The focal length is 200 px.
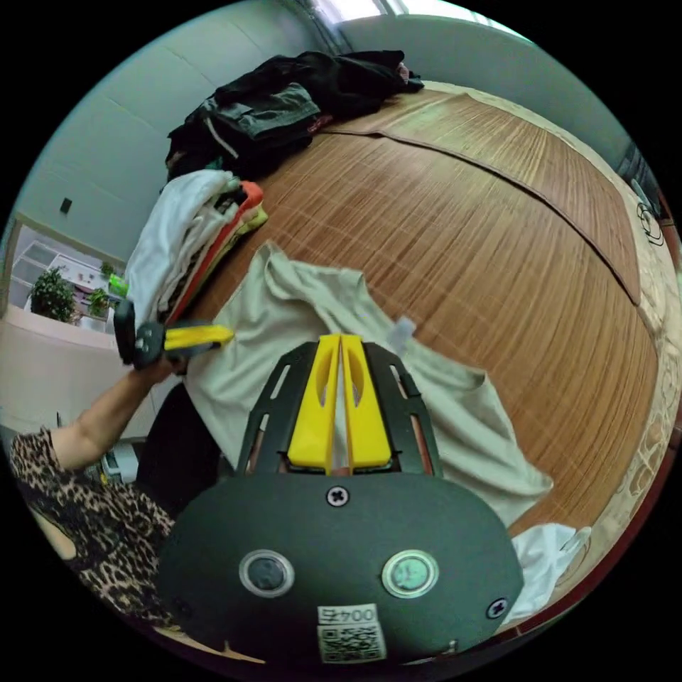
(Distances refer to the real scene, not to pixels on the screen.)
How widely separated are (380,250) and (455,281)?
12.7cm

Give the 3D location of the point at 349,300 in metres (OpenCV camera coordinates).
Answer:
(0.009, -0.066, 0.278)

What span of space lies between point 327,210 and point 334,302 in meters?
0.21

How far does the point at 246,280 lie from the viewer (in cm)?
34.4

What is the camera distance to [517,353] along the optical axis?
8.23 inches

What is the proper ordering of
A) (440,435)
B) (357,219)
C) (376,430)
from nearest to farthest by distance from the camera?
1. (376,430)
2. (440,435)
3. (357,219)

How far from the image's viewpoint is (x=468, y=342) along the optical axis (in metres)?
0.23

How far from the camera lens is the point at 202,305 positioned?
0.41 meters

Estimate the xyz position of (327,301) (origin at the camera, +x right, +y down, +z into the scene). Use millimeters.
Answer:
(-24, -67, 291)

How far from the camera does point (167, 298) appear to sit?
0.34m

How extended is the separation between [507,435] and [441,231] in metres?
0.32

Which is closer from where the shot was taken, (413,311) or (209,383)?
(413,311)

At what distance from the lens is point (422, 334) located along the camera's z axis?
256mm

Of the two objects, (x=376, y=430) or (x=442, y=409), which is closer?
(x=376, y=430)

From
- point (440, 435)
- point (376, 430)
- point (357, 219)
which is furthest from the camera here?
point (357, 219)

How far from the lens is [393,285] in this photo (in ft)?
0.92

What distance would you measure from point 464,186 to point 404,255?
0.22m

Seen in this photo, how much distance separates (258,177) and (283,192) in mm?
199

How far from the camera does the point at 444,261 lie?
0.855ft

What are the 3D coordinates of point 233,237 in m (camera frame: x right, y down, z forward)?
(-0.253, -0.250, 0.375)

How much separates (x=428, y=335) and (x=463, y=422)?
0.12 meters

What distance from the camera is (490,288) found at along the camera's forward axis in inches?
9.17
